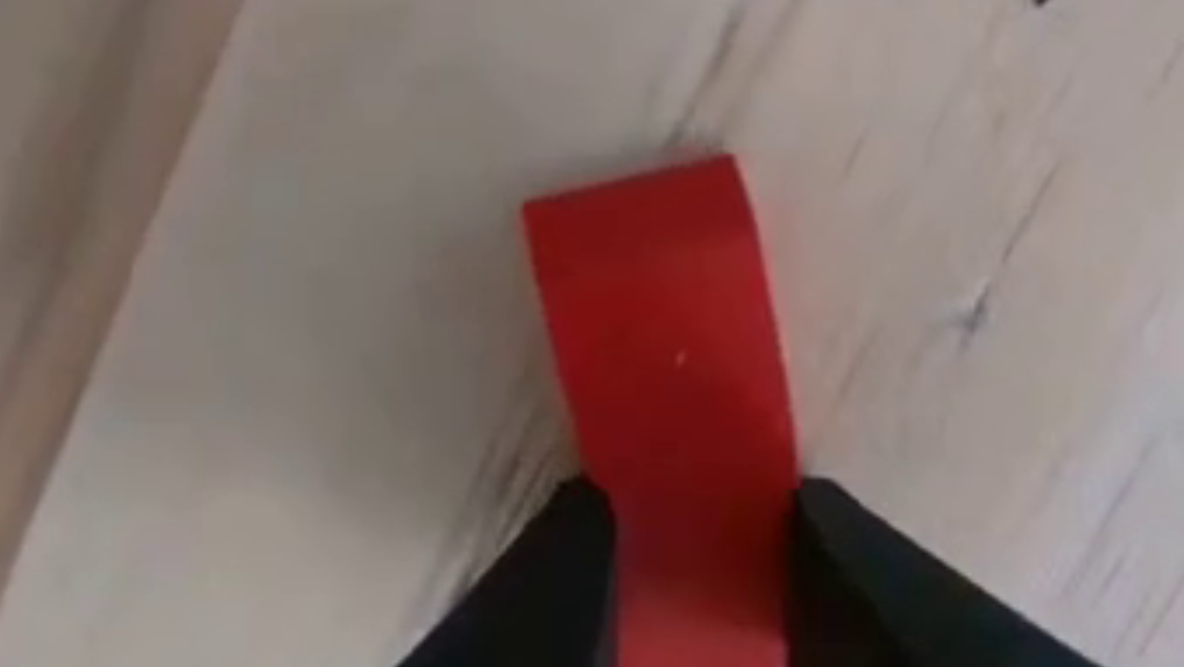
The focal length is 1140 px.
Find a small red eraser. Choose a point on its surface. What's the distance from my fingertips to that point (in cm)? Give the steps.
Where the fingertips would meet: at (709, 532), depth: about 10.9 cm
Small red eraser: at (644, 242), depth: about 8.9 cm
Forward = object depth - fingertip depth = 8.9 - 10.9 = -2.0 cm
Right of the fingertips: about -0.7 cm
Down from the fingertips: about -2.6 cm
Distance = sqrt(forward^2 + right^2 + down^2) = sqrt((-2.0)^2 + (-0.7)^2 + (-2.6)^2) = 3.4 cm
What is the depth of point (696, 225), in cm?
8.9
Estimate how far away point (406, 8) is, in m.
0.087
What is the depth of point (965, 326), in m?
0.094
